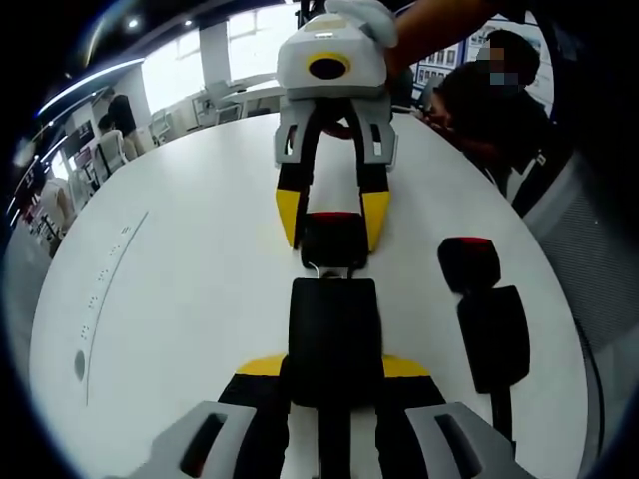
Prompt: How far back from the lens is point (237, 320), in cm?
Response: Point (237, 320) appears at a camera distance of 14.0 centimetres.

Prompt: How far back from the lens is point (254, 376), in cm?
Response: Point (254, 376) appears at a camera distance of 8.0 centimetres.

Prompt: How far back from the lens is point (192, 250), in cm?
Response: Point (192, 250) appears at a camera distance of 18.3 centimetres.

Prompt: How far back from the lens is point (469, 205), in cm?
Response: Point (469, 205) appears at a camera distance of 22.5 centimetres.

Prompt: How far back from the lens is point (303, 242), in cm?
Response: Point (303, 242) appears at a camera distance of 16.0 centimetres.

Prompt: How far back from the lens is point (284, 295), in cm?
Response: Point (284, 295) appears at a camera distance of 15.4 centimetres.

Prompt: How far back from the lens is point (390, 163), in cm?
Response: The camera depth at point (390, 163) is 14.8 centimetres.

